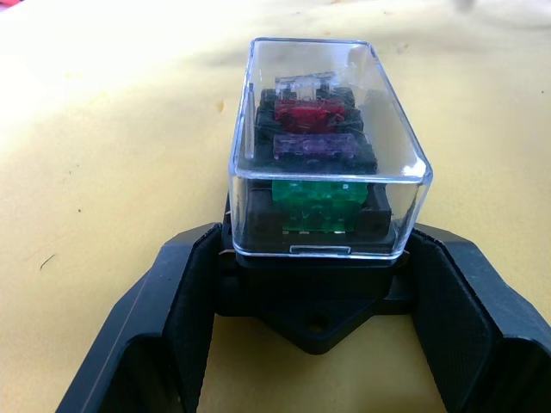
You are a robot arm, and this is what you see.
Report the depth value at the purple fuse at pixel (x=328, y=145).
Around 7.5 cm.

How long is the green fuse at pixel (x=316, y=206) in reality?
About 1.7 cm, I think.

Could you work out the distance between the purple fuse at pixel (x=328, y=145) and the green fuse at pixel (x=316, y=206)?
Around 1.5 cm.

From where this photo was taken, how far away is the green fuse at pixel (x=316, y=206)?
The camera is 7.0 cm from the green fuse at pixel (x=316, y=206).

